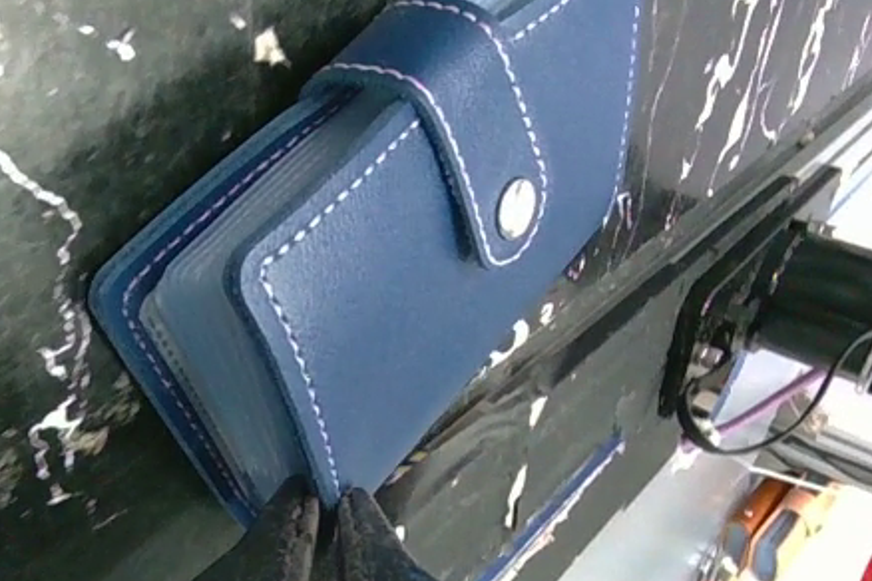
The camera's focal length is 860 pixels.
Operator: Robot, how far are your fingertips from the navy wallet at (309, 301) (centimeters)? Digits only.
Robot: 4.7
